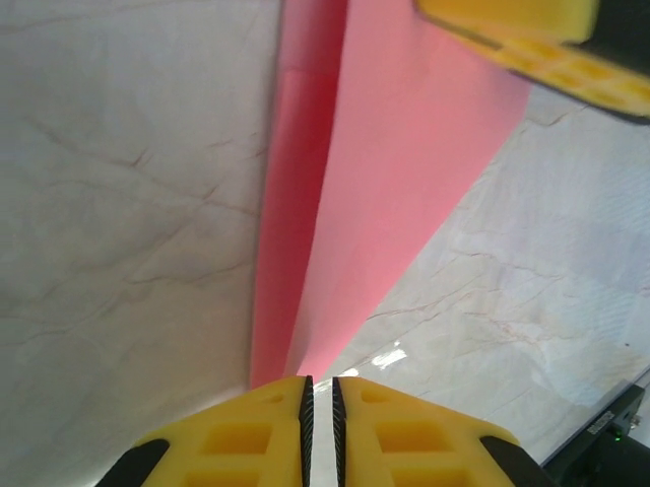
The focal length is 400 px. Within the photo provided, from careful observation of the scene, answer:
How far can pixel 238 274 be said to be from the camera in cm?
8.9

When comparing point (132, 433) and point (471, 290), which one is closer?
point (132, 433)

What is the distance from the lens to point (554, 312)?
0.211 meters

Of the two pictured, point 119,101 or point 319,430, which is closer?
point 119,101

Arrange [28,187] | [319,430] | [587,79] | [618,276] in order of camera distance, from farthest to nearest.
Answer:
[618,276]
[319,430]
[587,79]
[28,187]

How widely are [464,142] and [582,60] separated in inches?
1.80

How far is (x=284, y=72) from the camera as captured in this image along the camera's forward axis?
0.080 m

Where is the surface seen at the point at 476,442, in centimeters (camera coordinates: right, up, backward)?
(2.4, -3.0, -6.0)

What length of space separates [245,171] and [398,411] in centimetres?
5.5

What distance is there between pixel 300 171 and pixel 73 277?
4.9cm

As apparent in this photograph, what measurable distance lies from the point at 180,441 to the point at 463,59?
11.2 centimetres

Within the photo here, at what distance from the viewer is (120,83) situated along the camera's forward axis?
65mm

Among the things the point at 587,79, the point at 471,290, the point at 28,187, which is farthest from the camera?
the point at 471,290

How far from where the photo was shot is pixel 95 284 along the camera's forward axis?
0.072 metres

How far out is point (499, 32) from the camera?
0.264 ft

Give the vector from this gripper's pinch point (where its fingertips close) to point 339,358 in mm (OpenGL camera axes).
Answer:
(5, 1, -26)

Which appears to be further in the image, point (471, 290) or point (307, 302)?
point (471, 290)

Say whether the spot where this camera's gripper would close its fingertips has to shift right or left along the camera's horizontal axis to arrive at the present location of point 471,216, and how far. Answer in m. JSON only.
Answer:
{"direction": "right", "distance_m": 0.052}

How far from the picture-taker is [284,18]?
77mm

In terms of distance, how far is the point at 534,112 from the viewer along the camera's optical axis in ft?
0.457

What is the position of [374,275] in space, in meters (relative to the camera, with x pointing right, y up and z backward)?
(0.016, -0.009, -0.114)

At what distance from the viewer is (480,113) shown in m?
0.119

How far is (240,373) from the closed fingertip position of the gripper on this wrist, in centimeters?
2.1

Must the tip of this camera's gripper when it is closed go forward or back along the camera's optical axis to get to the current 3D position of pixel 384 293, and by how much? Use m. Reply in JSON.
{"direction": "forward", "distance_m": 0.028}

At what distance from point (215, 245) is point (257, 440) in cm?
3.9

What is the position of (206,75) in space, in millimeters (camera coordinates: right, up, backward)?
(-20, 31, -72)
